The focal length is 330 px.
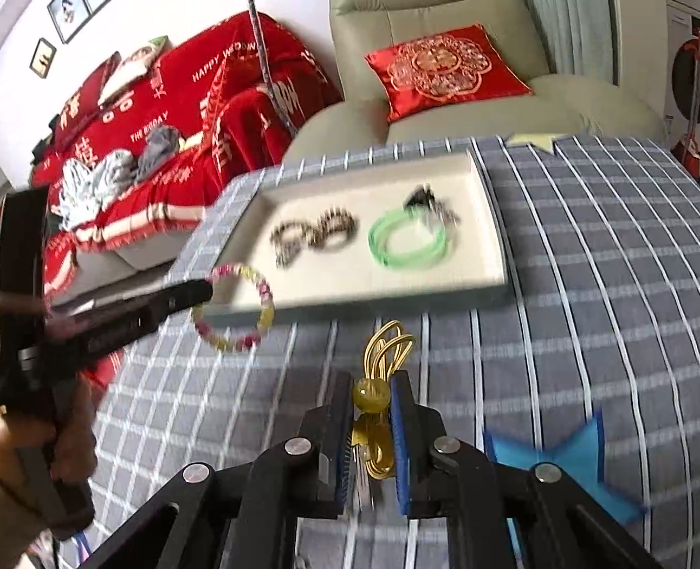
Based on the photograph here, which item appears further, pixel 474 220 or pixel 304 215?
pixel 304 215

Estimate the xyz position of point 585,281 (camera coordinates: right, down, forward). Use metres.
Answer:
(0.199, -0.005, 0.232)

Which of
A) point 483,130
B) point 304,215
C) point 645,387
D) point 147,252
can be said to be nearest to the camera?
point 645,387

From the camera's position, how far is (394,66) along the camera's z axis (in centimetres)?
85.0

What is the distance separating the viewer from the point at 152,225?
44.01 inches

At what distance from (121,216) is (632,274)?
1570mm

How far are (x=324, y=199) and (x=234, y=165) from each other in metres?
0.652

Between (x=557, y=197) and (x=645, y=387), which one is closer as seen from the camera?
(x=645, y=387)

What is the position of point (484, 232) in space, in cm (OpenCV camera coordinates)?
(12.9, -5.2, 30.2)

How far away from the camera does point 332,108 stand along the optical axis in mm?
875

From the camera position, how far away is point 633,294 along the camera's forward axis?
205mm

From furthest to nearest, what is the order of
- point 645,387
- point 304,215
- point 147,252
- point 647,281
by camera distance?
point 147,252 → point 304,215 → point 647,281 → point 645,387

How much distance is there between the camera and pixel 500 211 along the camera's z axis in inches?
12.51

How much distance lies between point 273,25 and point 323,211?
4.665 ft

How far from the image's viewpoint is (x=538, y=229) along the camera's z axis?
28.6 centimetres

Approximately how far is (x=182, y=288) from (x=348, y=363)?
0.137m

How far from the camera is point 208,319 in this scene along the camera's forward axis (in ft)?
1.023

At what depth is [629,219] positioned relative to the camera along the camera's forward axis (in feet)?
0.833

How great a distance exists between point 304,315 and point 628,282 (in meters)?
0.289

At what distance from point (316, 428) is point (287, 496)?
1.01 inches

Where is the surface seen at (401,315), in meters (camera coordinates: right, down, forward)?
(0.041, 0.025, 0.265)

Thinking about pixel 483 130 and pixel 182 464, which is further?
pixel 483 130

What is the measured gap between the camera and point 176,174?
1087 mm
